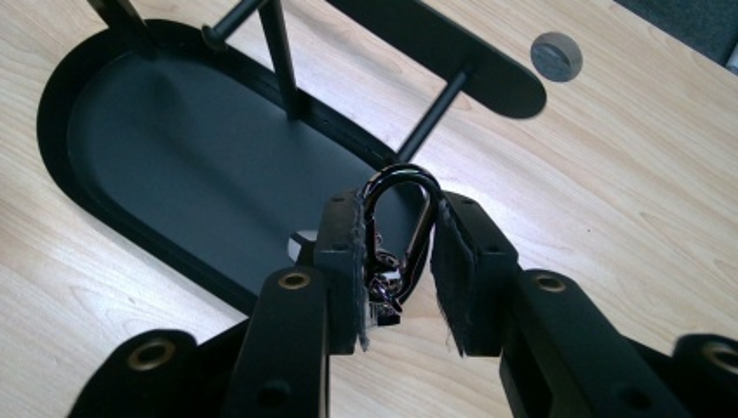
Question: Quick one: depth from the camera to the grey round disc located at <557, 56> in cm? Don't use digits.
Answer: thirty-four centimetres

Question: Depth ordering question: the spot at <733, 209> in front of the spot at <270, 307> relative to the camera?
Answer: no

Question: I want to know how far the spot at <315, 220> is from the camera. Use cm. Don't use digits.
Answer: twenty-nine centimetres

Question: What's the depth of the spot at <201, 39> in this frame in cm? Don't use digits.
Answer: thirty centimetres

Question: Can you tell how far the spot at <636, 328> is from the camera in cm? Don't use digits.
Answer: thirty-one centimetres

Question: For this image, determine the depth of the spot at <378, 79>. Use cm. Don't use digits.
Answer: thirty-two centimetres

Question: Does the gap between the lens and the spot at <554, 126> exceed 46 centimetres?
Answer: no

